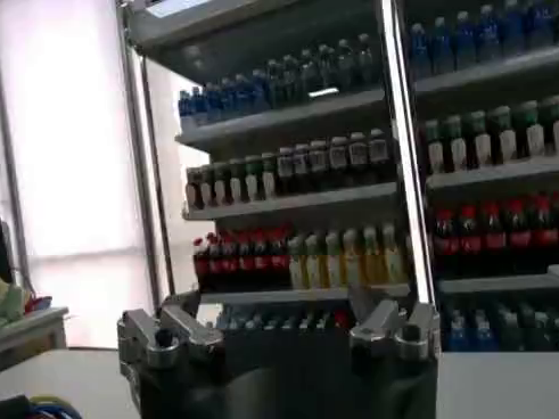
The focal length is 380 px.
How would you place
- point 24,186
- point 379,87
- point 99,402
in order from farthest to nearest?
1. point 24,186
2. point 379,87
3. point 99,402

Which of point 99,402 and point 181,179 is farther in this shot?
point 181,179

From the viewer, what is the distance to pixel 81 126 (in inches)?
103.13

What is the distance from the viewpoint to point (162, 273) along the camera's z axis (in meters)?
2.392

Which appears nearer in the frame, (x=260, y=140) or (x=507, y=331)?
(x=507, y=331)

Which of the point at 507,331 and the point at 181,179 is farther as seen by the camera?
the point at 181,179

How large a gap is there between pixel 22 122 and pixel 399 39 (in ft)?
9.415

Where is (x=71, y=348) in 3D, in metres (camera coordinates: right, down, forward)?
(-1.557, 1.040, 2.719)

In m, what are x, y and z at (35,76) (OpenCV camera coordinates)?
(-1.839, -0.998, 2.772)

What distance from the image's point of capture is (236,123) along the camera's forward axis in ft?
5.008

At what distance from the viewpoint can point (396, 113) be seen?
4.042ft

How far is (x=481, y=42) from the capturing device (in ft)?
4.336

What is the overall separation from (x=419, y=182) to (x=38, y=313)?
4.669 ft

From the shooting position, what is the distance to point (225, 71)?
1836 millimetres

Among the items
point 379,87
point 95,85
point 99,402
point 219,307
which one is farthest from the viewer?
point 95,85

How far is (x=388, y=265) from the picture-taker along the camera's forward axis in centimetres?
135.2

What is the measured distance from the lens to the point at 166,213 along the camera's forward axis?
7.781 ft

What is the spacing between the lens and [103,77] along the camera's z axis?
253.4cm

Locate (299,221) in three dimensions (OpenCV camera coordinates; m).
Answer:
(0.094, 0.057, 1.779)

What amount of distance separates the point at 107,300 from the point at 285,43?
2060 millimetres

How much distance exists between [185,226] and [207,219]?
29.57 inches

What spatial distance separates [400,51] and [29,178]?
9.283 feet

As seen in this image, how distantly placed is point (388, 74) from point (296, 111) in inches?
14.61
